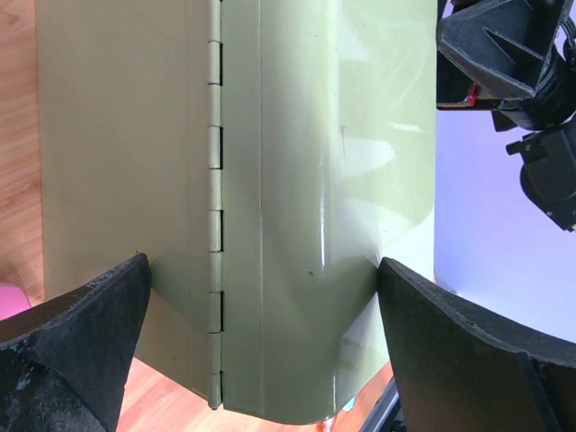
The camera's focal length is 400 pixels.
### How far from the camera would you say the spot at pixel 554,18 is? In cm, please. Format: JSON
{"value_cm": 24.4}

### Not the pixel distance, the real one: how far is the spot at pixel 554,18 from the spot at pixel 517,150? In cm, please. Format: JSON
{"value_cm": 11.7}

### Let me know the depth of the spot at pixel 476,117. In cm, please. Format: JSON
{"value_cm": 61.1}

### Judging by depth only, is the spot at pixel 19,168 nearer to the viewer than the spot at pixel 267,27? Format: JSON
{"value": false}

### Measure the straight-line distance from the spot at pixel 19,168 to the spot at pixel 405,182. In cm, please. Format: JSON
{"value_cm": 21.5}

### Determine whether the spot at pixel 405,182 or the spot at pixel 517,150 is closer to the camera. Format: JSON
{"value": "spot at pixel 405,182"}

